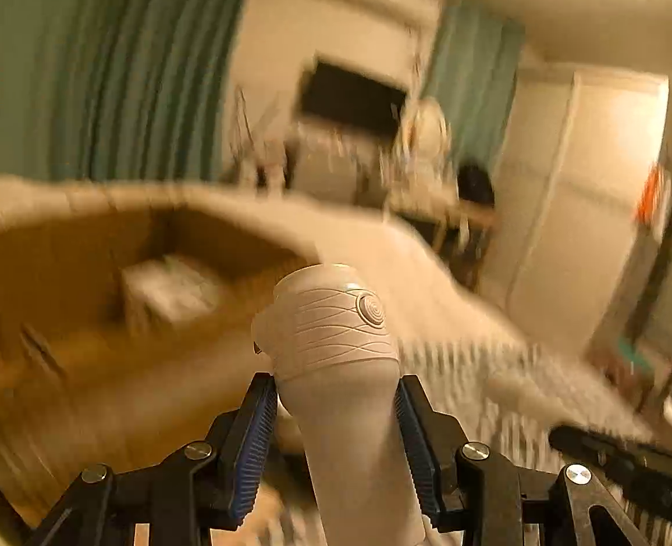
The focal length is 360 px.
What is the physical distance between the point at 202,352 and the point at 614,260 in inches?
88.61

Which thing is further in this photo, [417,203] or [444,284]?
[417,203]

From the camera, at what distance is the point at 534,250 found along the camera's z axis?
2246 mm

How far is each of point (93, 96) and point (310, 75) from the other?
1.437 metres

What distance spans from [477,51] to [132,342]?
3.026 metres

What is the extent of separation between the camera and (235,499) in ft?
0.209

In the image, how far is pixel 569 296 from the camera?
1930 mm

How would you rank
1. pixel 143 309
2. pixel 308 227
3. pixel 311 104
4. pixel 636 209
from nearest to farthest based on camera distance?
pixel 143 309 < pixel 308 227 < pixel 636 209 < pixel 311 104

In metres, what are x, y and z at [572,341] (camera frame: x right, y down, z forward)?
(1.487, 0.412, 1.869)

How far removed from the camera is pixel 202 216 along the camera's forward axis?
34.6cm

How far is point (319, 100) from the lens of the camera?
7.116ft

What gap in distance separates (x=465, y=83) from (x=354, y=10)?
1.005m

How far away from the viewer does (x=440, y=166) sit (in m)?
2.538

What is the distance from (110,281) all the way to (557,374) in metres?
0.573

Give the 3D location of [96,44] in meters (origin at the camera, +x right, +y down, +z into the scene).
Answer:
(-1.486, -1.461, 1.524)

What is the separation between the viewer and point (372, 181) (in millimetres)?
2357

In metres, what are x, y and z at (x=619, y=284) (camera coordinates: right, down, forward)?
(1.655, 0.040, 1.606)

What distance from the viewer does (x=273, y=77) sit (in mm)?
2057

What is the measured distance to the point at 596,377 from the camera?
1.378 feet

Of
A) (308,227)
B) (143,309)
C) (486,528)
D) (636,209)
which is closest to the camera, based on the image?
(486,528)

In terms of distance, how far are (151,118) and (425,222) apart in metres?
1.928

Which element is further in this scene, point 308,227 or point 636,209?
point 636,209

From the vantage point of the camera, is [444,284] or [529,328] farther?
[529,328]
